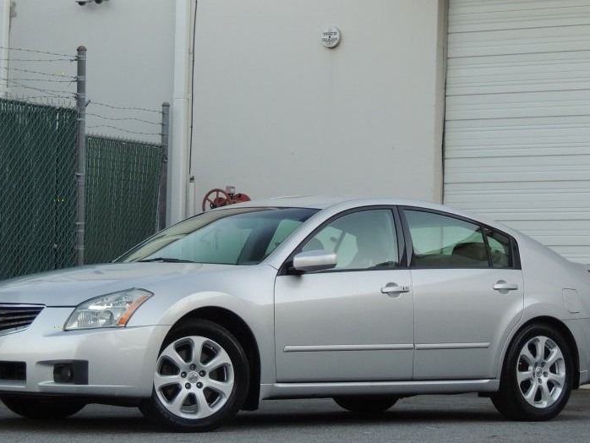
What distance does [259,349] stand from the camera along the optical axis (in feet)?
28.7

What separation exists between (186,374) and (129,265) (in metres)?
1.05

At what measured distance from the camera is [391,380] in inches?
370

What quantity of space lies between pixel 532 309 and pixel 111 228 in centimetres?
594

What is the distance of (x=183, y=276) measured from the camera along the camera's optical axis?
8589mm

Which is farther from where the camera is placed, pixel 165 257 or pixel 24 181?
pixel 24 181

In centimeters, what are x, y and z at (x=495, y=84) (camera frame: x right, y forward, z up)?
(216, 1525, 148)

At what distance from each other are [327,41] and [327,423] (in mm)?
7193

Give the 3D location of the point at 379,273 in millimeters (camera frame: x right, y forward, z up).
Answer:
(563, 9389, -344)

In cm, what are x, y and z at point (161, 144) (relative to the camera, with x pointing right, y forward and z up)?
(-149, 1591, 86)

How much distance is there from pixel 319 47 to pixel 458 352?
23.4 feet

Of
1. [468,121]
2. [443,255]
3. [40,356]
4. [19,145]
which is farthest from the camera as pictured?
[468,121]

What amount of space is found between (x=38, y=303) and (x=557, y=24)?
831cm

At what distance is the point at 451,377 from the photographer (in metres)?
9.64

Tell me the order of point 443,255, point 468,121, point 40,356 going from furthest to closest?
point 468,121, point 443,255, point 40,356

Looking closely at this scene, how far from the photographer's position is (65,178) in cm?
1352

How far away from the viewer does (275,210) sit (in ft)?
31.8

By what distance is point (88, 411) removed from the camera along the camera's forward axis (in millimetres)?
10371

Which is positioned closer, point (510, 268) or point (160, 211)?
point (510, 268)

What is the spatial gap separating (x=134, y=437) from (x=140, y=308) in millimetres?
747

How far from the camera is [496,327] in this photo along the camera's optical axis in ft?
32.0

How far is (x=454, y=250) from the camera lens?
988 cm

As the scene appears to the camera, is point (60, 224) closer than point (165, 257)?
No
